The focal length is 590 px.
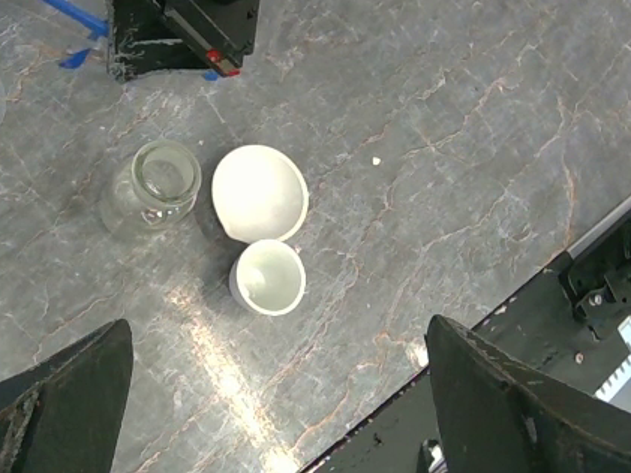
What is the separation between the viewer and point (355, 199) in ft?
1.423

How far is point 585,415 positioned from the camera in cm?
8.4

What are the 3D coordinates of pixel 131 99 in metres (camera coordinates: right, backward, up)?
(-0.117, -0.369, 0.087)

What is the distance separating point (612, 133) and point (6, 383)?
1.998ft

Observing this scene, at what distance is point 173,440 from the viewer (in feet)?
1.120

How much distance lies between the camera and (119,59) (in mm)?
320

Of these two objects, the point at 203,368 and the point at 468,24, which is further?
the point at 468,24

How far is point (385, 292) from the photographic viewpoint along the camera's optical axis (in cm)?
43.1

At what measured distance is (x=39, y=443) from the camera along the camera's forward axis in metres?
0.090

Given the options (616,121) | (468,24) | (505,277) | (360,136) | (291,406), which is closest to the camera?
(291,406)

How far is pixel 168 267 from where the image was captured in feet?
1.181

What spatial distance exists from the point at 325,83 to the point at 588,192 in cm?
27.8

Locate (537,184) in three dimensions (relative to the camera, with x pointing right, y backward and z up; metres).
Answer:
(0.193, -0.524, 0.045)

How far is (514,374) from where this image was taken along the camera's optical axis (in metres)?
0.103

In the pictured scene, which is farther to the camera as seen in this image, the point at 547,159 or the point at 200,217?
the point at 547,159

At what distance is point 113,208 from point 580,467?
0.961 feet

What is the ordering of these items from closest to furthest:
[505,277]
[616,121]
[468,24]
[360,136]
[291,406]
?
1. [291,406]
2. [360,136]
3. [505,277]
4. [468,24]
5. [616,121]

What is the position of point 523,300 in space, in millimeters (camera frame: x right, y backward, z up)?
(171, -490, -53)

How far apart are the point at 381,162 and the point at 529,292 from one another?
170 millimetres

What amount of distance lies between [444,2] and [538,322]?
0.928ft

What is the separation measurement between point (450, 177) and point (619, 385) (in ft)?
0.797

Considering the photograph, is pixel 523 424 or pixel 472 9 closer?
pixel 523 424

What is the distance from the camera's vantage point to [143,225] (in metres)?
0.323
